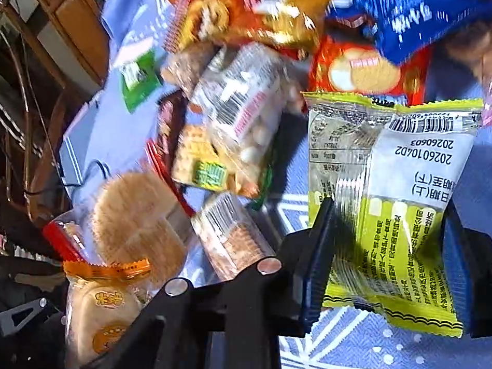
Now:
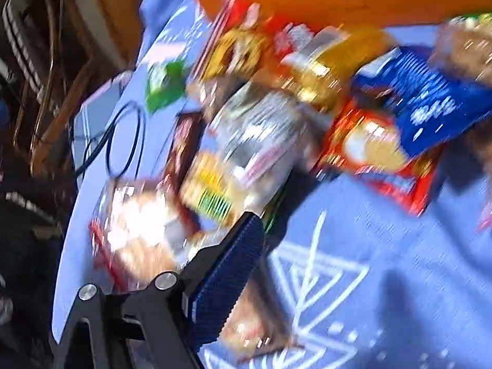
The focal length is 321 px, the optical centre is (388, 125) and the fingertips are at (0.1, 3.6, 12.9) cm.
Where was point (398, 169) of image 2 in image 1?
[388, 90]
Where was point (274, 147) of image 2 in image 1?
[259, 92]
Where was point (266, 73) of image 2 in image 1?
[237, 30]
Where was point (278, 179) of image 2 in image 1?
[269, 127]
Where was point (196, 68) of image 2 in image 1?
[168, 46]
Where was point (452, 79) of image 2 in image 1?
out of view
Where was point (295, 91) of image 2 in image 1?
[270, 38]
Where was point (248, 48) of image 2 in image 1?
[216, 11]
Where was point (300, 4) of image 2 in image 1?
out of view
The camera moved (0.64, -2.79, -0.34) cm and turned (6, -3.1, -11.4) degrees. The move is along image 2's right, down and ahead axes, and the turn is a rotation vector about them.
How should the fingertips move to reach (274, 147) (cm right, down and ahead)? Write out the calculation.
Same point in image 1: (259, 92)
Lens distortion: too large to triangulate
Estimated depth ≈ 19.0 cm
Right of the camera ≈ -7.1 cm
Down from the camera ≈ 1.4 cm
Offset = (right, down, depth) − fingertips = (-7.1, 1.4, 19.0) − (0.1, 3.6, 12.9) = (-7.2, -2.2, 6.1) cm
Between the fingers? no
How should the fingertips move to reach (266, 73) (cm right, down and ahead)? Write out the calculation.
Same point in image 1: (237, 30)
Lens distortion: too large to triangulate
Estimated depth ≈ 22.2 cm
Right of the camera ≈ -9.0 cm
Down from the camera ≈ -3.8 cm
Offset = (right, down, depth) − fingertips = (-9.0, -3.8, 22.2) − (0.1, 3.6, 12.9) = (-9.1, -7.4, 9.3) cm
Between the fingers? no
